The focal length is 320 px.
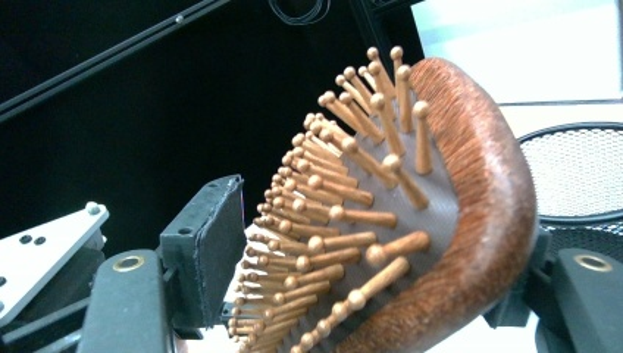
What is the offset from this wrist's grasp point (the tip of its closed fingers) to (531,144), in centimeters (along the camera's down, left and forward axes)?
(-2.7, -13.8, 9.9)

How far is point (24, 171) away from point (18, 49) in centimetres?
37.1

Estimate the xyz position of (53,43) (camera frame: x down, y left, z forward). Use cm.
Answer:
(-40.8, 79.0, 97.5)

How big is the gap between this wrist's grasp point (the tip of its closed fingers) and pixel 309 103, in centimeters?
139.4

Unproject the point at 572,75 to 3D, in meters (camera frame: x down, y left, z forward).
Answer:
(-0.378, -0.986, 1.194)

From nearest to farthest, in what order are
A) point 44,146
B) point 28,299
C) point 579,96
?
point 28,299, point 44,146, point 579,96

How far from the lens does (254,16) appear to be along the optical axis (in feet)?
4.176

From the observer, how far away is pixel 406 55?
1403 millimetres

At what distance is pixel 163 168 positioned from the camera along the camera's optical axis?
1.187 m

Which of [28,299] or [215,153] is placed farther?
[215,153]

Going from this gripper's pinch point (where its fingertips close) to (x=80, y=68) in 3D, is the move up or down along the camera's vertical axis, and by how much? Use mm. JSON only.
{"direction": "up", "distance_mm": 342}

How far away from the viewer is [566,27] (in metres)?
1.115

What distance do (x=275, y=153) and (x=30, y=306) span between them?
129.0 centimetres

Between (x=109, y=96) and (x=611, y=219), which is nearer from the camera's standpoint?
(x=611, y=219)

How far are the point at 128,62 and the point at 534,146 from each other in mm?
1185

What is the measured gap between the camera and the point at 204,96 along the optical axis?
1211mm

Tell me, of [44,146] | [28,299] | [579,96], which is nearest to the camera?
[28,299]

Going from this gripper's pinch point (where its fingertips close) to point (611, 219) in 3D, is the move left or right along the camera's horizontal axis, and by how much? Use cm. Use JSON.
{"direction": "right", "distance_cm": 13.7}

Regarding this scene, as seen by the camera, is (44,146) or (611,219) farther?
(44,146)

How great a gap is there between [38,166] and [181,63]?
1.868ft

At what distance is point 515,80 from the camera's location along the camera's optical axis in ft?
4.451

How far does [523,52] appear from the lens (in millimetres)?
1263

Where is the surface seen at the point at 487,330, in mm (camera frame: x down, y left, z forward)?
(107, -122, 220)

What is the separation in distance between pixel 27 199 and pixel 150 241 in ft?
1.326

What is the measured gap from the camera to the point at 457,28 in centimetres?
141.0

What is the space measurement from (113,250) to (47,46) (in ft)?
2.328

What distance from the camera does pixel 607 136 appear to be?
7.40 inches
